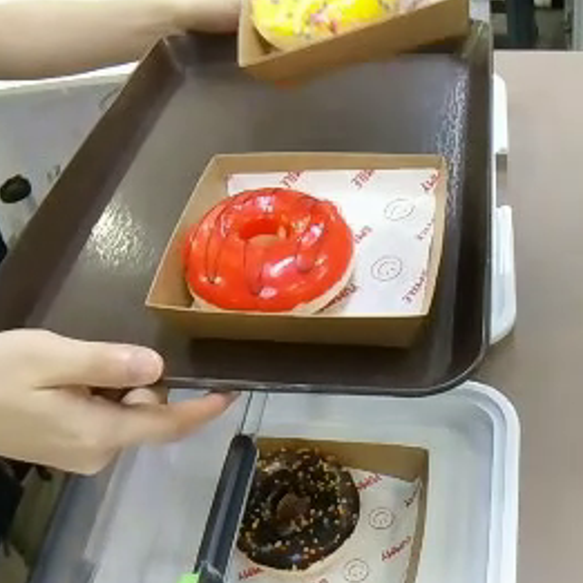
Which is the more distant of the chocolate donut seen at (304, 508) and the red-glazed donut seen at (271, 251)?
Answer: the chocolate donut
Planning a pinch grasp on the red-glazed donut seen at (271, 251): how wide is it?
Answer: 3.4in
